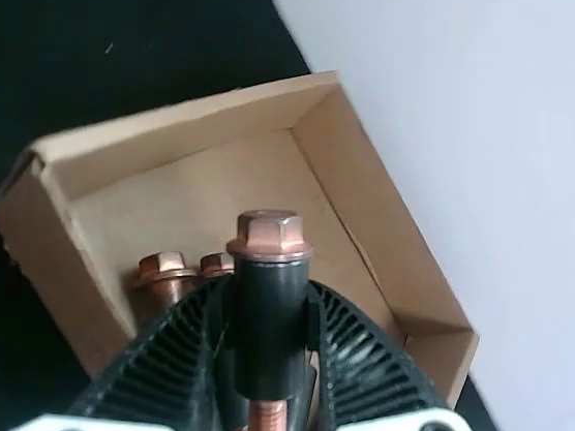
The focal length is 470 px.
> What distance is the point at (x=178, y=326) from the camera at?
Looks like 4.3 inches.
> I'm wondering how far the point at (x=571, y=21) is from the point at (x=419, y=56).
3.1 inches or so.
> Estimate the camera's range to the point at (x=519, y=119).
Depth: 9.8 inches.
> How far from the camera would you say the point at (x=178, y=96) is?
10.7 inches.
